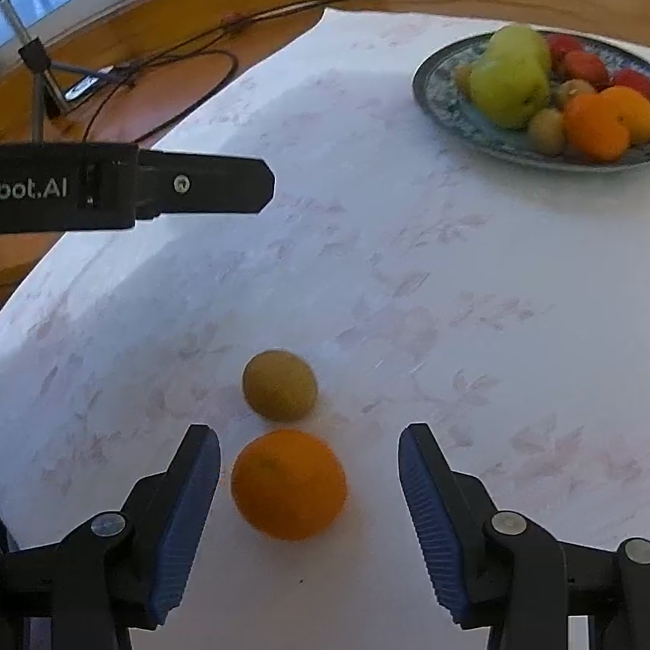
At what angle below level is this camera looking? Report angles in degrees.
52

